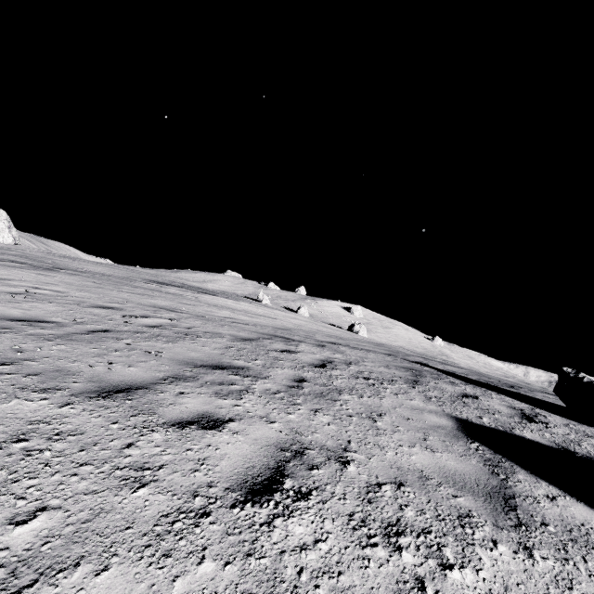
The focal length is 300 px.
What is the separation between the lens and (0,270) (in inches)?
410

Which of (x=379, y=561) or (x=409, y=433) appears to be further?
(x=409, y=433)

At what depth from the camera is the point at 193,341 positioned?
6.37 meters

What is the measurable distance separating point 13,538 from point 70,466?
0.57 metres

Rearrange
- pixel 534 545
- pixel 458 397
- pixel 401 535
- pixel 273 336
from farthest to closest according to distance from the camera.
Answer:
pixel 273 336
pixel 458 397
pixel 534 545
pixel 401 535

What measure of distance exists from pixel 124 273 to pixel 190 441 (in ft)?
69.2

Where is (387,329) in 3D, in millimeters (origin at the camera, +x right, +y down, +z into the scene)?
(22223, 7864, 72938)

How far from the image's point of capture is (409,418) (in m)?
4.43

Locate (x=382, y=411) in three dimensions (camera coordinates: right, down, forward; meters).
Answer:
(1.29, 1.73, 4.47)

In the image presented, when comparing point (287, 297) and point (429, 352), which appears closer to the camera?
point (429, 352)

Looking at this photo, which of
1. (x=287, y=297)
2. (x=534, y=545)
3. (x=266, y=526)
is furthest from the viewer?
(x=287, y=297)

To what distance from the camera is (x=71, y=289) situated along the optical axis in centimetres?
973

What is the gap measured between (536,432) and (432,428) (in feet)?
7.42

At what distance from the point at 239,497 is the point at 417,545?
129 cm

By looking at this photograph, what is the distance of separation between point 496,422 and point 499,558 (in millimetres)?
3527

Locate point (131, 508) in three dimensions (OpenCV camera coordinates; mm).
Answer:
(-1085, 1383, 1945)

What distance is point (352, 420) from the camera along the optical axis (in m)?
3.91

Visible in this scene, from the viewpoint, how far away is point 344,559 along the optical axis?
73.6 inches

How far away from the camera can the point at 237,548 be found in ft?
5.95

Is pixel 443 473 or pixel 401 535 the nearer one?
pixel 401 535

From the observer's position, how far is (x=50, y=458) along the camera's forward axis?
7.31ft

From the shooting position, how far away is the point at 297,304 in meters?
70.6

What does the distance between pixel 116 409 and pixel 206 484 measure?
4.59 feet
